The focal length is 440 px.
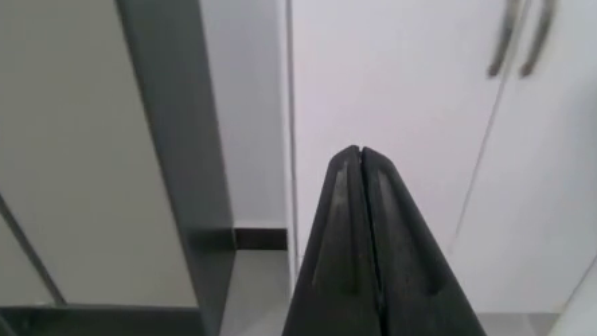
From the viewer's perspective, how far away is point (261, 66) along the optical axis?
857mm

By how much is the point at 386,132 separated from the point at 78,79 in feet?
1.298

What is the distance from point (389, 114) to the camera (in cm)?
58.0

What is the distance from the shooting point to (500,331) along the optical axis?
36.95 inches

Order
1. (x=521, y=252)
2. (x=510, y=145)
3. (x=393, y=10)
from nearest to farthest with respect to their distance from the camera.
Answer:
(x=393, y=10), (x=510, y=145), (x=521, y=252)

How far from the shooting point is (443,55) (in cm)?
52.6

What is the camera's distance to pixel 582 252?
2.413ft

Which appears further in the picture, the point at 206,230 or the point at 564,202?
the point at 206,230

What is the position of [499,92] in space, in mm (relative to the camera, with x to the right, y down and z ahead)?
(259, -98, 556)

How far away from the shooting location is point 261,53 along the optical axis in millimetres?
840

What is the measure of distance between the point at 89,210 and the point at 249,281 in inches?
19.19

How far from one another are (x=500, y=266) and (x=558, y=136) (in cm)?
28.4

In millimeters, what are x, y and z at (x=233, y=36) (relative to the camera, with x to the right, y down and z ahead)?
(-120, -240, 825)

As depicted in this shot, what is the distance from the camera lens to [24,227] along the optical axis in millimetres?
726

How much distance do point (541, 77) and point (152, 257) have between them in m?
0.656

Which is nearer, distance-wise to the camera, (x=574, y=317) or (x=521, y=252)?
(x=521, y=252)

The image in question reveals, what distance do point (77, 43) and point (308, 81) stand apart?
0.893 ft

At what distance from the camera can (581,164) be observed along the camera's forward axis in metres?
0.628

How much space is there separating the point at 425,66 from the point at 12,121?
540 millimetres

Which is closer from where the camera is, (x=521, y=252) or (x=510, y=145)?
(x=510, y=145)

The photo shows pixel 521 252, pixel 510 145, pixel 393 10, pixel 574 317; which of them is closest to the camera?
pixel 393 10

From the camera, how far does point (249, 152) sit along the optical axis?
98.2 centimetres

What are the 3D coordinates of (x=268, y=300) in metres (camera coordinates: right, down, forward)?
(-0.074, 0.318, 1.051)
